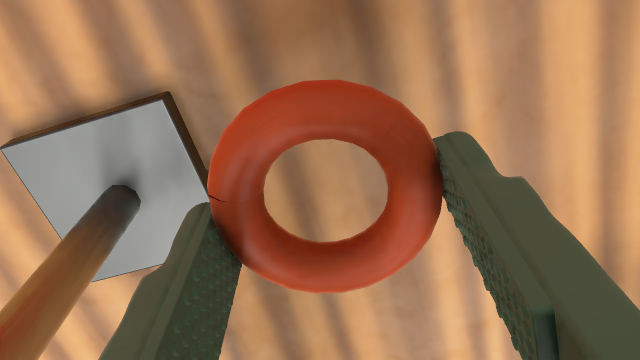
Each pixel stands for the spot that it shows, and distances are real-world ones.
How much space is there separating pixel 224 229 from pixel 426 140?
0.199 ft

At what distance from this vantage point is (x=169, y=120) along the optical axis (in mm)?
269

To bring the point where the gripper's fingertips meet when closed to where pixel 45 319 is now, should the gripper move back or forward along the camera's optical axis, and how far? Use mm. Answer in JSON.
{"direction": "forward", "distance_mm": 48}

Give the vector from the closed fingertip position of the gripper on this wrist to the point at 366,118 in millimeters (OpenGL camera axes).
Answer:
(8, 18, 33)

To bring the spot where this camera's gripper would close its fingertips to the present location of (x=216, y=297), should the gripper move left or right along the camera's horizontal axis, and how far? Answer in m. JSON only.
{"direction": "left", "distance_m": 0.030}

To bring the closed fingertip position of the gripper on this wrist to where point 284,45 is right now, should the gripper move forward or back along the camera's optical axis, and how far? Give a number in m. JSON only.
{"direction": "forward", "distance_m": 0.118}

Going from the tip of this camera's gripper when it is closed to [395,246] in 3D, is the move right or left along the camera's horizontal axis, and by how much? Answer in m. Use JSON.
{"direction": "right", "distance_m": 0.018}

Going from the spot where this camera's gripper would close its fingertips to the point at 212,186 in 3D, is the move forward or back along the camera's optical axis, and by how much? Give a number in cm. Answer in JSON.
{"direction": "back", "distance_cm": 2.1}

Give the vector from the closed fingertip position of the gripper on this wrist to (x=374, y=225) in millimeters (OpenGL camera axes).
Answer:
(13, -11, 9)

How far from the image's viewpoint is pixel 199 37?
0.859 feet

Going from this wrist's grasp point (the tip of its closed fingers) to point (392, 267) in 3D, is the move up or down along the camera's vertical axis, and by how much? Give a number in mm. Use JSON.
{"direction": "down", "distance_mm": 23}

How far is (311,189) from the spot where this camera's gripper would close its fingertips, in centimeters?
16.2

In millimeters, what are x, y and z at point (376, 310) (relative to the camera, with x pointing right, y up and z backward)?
(44, -102, -357)

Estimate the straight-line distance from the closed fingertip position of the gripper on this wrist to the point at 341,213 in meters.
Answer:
0.171

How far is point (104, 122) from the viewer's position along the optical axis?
0.885 feet

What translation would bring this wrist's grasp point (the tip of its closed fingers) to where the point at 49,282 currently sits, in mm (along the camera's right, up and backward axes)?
(-126, -43, -61)

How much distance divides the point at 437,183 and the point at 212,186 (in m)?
0.061

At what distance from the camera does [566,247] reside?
7.7 centimetres

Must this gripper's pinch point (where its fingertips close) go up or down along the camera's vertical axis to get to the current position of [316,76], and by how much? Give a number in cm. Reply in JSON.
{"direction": "up", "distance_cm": 6.4}

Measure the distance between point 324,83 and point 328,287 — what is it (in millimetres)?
61
